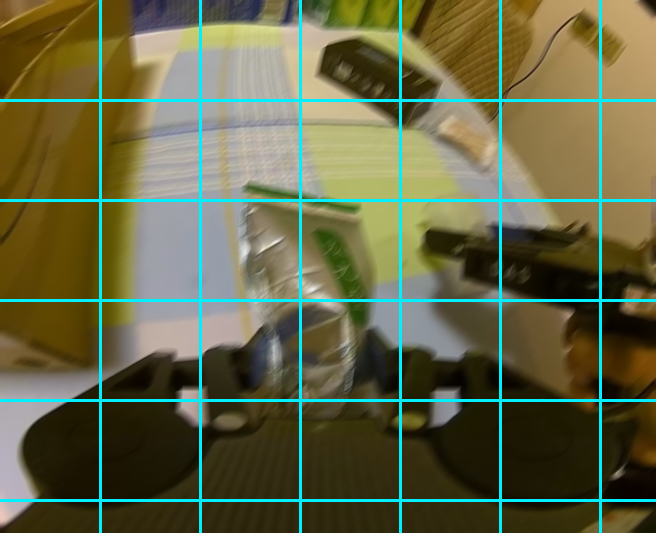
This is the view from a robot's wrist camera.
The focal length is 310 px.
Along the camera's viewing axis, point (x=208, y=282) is 7.3 in out.
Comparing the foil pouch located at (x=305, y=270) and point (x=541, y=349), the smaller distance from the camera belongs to the foil pouch located at (x=305, y=270).
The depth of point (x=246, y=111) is 10.6 in.
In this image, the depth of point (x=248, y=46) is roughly 13.1 in.
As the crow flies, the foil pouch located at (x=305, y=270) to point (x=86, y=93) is 7.8 in.
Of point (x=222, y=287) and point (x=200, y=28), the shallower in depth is point (x=222, y=287).
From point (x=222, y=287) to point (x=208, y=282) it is 0.4 in.
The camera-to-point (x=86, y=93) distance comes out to 5.6 in.
